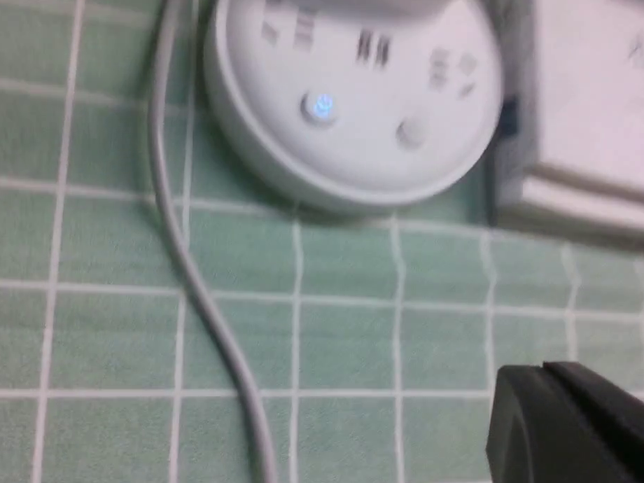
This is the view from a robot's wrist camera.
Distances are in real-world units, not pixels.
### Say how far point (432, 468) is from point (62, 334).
16.6 cm

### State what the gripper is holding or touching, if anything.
Nothing that can be seen

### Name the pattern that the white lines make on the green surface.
Grid

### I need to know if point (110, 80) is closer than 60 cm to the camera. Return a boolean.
true

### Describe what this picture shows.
A round white device with a small glowing blue light sits on a green surface with white grid lines, next to a grey cable and a pale box-like object, with a dark gripper part in the lower right corner.

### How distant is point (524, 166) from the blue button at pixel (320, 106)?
9.7 cm

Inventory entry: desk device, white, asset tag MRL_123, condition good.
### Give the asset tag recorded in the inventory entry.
The asset tag is MRL_123.

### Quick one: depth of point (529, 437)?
9.6 cm

